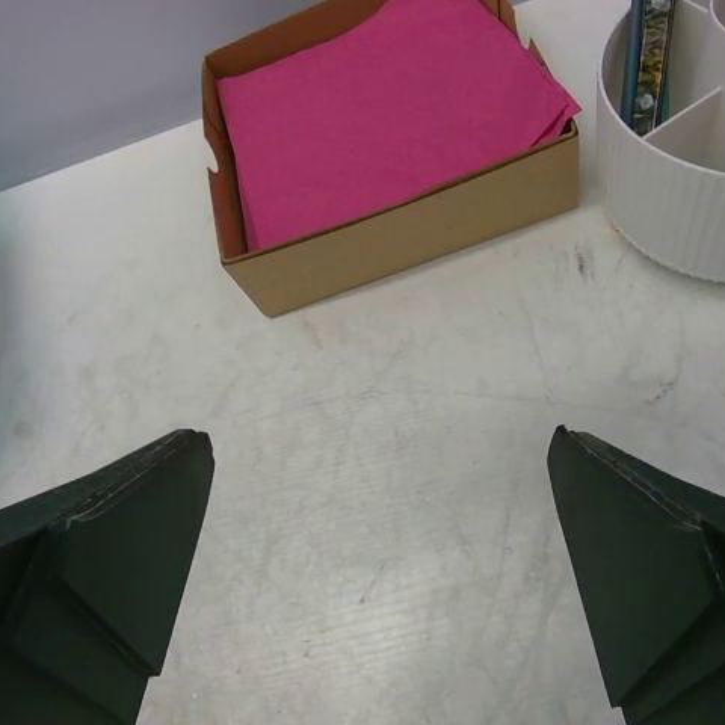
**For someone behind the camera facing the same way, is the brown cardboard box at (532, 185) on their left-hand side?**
no

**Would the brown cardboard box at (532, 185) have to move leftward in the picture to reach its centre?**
yes

